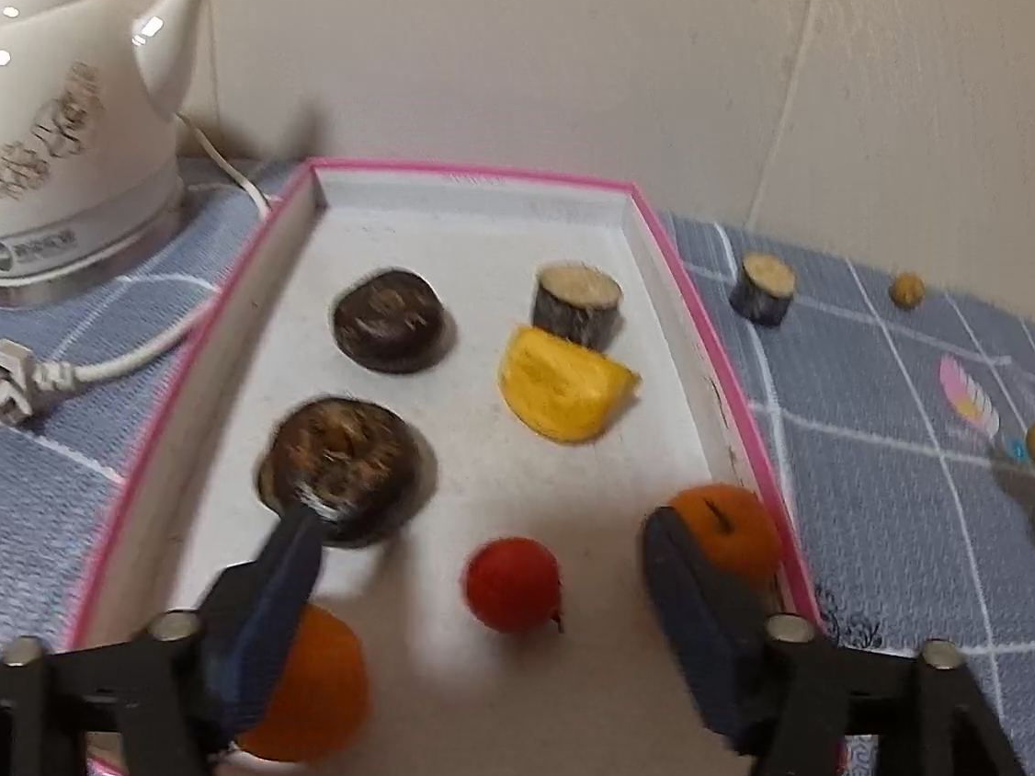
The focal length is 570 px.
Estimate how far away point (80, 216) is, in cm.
22.6
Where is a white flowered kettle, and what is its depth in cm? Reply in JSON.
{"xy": [62, 92], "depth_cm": 18.9}
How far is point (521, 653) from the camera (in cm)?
14.0
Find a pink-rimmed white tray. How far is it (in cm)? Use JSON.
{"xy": [492, 740], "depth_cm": 12.1}
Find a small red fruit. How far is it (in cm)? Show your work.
Position in the image: (512, 578)
Edges: (463, 585), (560, 585)
Apparent size = 560 - 463 = 97 px
Physical size ~ 2.5 cm
Depth = focal length * physical size / apparent size = 570 * 2.5 / 97 = 14.7 cm
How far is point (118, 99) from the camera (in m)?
0.217
